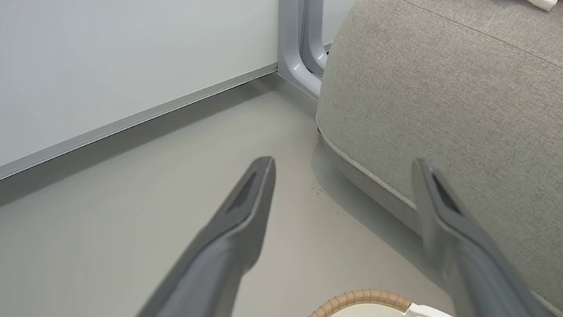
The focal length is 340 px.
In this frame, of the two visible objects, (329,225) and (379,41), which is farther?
(329,225)

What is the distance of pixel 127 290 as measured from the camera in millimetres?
421

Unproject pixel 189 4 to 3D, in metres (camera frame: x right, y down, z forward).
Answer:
(-0.138, -0.235, 0.561)

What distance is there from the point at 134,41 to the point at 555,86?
0.536 meters

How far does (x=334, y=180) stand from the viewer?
22.05 inches

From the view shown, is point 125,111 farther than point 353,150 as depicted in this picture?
Yes

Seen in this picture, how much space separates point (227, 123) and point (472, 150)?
17.59 inches

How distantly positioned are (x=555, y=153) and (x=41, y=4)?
1.895 ft

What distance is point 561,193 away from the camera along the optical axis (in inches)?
10.33

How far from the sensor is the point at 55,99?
1.710ft

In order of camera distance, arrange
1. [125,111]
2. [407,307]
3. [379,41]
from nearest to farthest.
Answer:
[407,307] < [379,41] < [125,111]

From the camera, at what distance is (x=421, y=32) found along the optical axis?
33.7 cm

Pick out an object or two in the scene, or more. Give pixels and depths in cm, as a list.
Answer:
- grey post (301,1): 68.2 cm
- seat (550,119): 26.2 cm
- white wall panel (59,29): 47.6 cm

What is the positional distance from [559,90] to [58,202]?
0.604 meters

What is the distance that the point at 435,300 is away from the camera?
406 millimetres

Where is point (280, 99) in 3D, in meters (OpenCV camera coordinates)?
(0.000, -0.120, 0.727)

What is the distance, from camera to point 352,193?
0.539 metres

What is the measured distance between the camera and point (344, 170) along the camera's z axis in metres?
0.481
